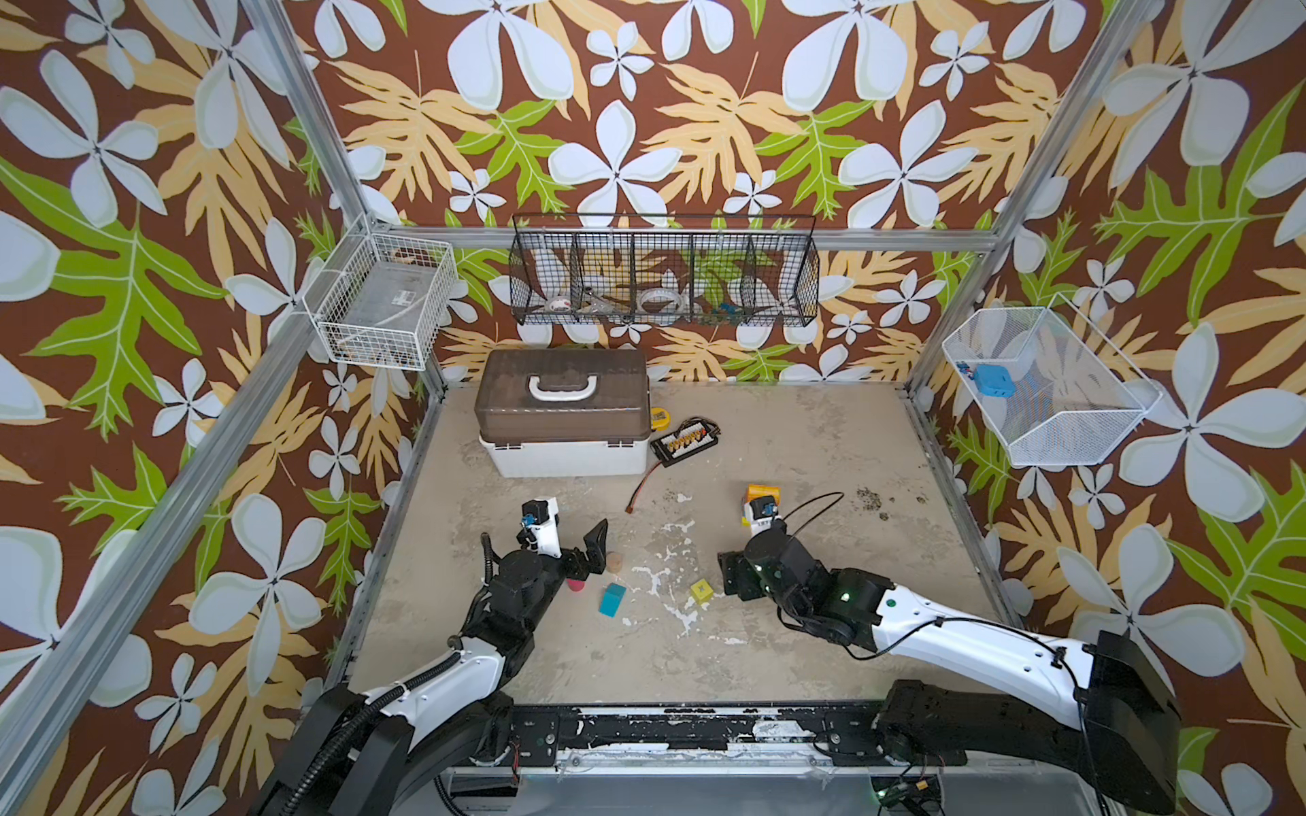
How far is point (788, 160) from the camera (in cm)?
85.2
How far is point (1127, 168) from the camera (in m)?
0.71
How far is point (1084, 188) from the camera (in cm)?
78.4
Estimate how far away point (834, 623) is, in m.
0.56
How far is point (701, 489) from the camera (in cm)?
103.8
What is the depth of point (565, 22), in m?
0.71
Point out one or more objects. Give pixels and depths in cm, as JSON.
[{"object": "white mesh basket", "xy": [1049, 392], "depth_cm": 83.7}, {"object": "white wire basket", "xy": [381, 302], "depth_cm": 87.0}, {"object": "yellow green cube block", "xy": [701, 590], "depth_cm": 87.7}, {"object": "teal triangular block", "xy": [610, 598], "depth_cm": 88.3}, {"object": "black base rail", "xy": [781, 733], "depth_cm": 76.4}, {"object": "blue object in basket", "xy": [991, 381], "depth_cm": 87.2}]
